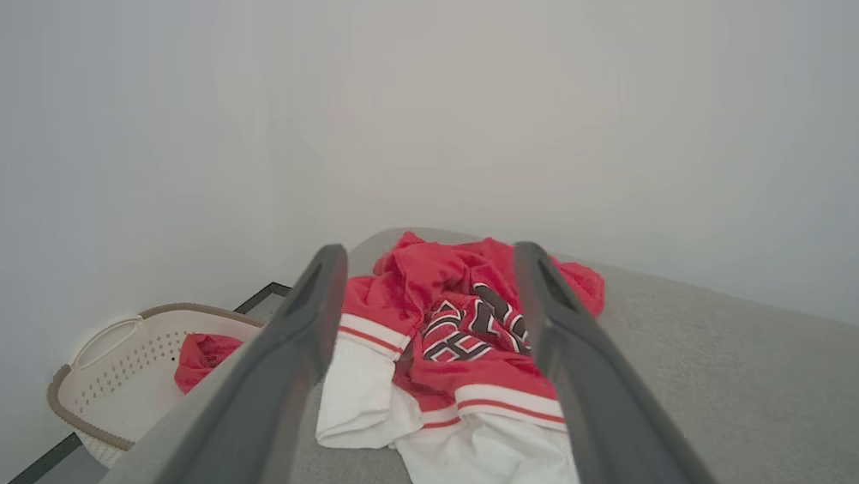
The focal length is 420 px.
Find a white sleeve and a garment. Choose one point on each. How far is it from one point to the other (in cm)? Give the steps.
White sleeve: at (370, 414), depth ≈ 27.0 cm
Garment: at (439, 393), depth ≈ 28.5 cm
Gap in the image plane ≈ 4.5 cm
Depth gap = 28.5 − 27.0 = 1.5 cm
Straight-line distance = √(gap in the image plane² + depth gap²) = √(4.5² + 1.5²) = 4.7 cm
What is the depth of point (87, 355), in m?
0.606
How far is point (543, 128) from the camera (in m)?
0.640
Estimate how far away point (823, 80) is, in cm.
50.9
